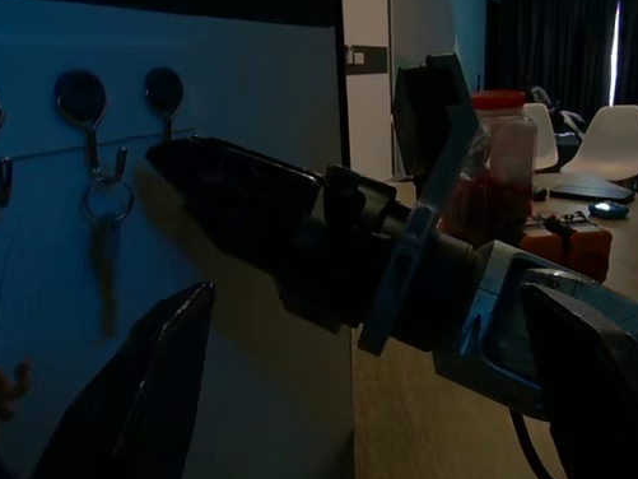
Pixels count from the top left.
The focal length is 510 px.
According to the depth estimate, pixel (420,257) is 19.3 centimetres from the camera.
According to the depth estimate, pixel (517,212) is 75.4 centimetres from the camera.
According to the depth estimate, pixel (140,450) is 7.2 centimetres from the camera.
